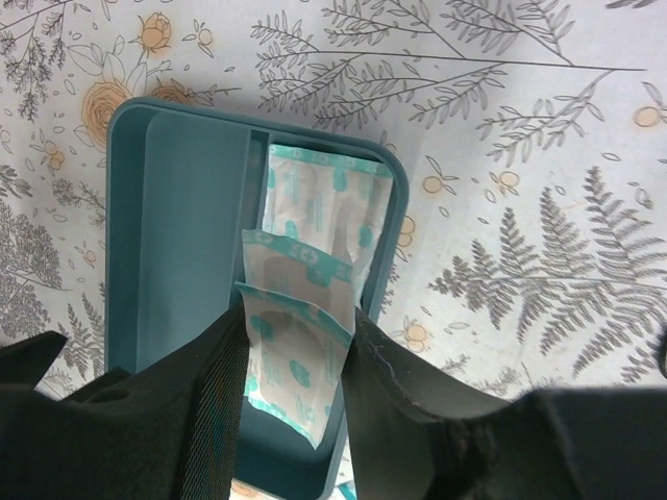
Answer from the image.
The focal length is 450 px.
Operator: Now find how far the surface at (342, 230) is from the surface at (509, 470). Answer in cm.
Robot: I get 20 centimeters.
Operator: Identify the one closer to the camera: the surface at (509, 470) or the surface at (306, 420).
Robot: the surface at (509, 470)
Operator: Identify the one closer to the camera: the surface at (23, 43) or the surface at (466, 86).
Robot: The surface at (466, 86), it seems.
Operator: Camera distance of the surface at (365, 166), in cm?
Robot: Its depth is about 22 centimeters.
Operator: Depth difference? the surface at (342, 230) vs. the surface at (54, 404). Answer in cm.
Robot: The surface at (342, 230) is 20 centimeters farther back.
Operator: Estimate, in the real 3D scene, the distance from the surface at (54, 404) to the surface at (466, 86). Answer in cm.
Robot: Approximately 21 centimeters.
